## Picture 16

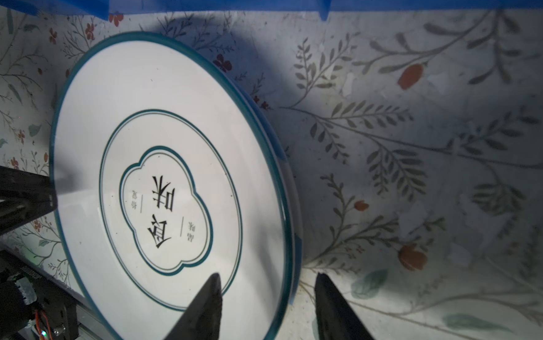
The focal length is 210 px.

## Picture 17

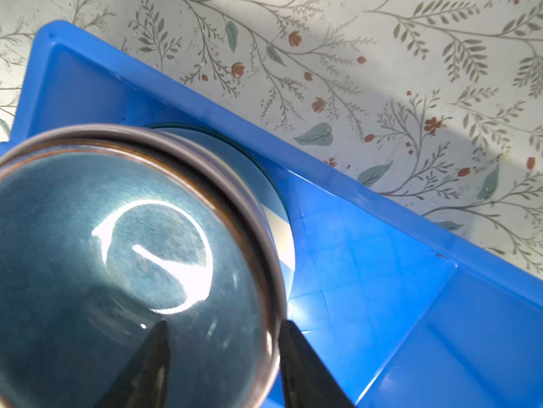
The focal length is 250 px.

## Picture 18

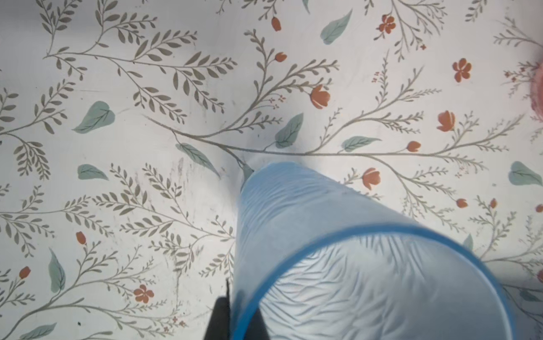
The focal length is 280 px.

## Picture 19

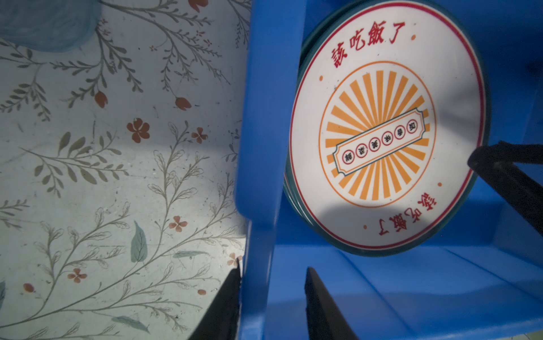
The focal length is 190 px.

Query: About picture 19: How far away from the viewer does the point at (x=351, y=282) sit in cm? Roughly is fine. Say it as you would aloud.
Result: fifteen centimetres
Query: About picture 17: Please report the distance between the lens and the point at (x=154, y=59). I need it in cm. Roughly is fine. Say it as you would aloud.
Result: twenty-one centimetres
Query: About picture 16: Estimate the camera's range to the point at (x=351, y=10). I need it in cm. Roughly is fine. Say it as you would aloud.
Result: ten centimetres
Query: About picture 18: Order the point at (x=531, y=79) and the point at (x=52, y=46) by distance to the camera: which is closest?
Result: the point at (x=52, y=46)
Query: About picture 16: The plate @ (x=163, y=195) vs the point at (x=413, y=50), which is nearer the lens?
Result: the point at (x=413, y=50)
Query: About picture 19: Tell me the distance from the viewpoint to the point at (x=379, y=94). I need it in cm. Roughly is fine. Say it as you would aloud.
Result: seventeen centimetres
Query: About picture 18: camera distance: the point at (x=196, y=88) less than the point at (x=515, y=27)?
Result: yes
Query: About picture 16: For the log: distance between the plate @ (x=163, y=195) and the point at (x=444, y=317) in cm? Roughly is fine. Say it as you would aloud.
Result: seventeen centimetres
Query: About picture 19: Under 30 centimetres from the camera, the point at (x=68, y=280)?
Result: yes
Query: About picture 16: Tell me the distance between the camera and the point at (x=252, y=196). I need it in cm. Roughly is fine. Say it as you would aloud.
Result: eleven centimetres
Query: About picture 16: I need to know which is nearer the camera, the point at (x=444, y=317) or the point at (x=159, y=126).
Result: the point at (x=444, y=317)
